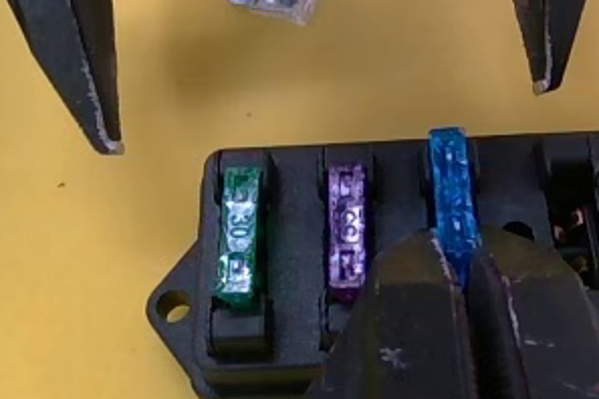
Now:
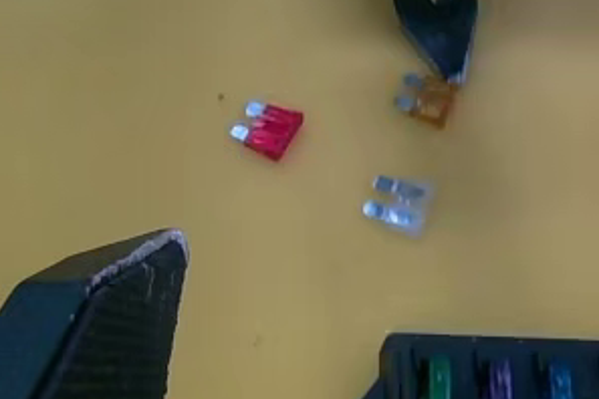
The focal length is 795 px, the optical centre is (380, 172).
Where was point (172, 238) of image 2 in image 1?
on the gripper
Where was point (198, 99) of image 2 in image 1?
out of view
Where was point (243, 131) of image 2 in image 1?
out of view
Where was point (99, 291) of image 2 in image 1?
on the gripper
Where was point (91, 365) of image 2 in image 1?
on the gripper
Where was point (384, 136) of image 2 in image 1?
out of view
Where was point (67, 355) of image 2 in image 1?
on the gripper
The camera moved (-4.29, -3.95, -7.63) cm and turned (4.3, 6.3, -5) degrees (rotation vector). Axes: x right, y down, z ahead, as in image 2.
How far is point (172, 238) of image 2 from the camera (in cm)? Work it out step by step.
In image 1: it moves with the camera, so can't triangulate
Depth ≈ 10.1 cm
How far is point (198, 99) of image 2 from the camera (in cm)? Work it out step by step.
In image 1: out of view, so can't triangulate
Depth ≈ 25.3 cm
